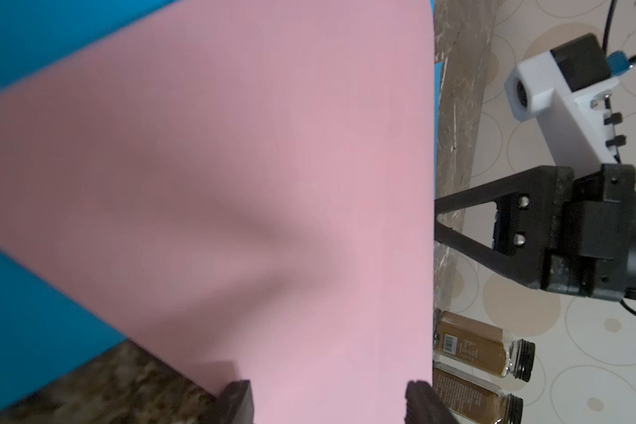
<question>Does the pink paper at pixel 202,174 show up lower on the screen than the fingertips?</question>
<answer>no</answer>
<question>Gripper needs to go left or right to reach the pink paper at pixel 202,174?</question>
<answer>left</answer>
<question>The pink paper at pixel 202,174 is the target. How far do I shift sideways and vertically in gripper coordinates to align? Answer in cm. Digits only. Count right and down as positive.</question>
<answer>-3.1, -6.4</answer>
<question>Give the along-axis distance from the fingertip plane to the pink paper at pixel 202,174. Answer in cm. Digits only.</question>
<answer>0.9</answer>
